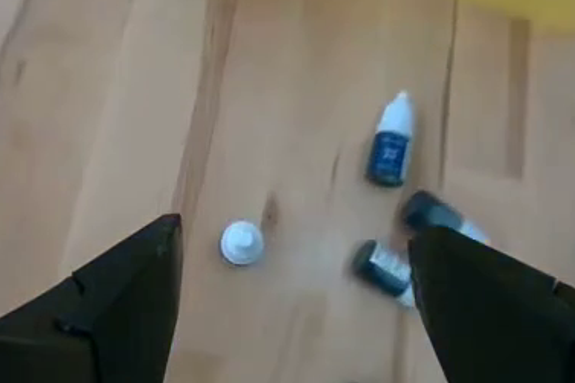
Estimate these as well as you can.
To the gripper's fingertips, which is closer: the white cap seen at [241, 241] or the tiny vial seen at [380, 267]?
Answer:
the white cap
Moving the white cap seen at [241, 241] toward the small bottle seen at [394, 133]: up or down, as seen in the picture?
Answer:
up
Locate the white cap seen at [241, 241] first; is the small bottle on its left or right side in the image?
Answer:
right
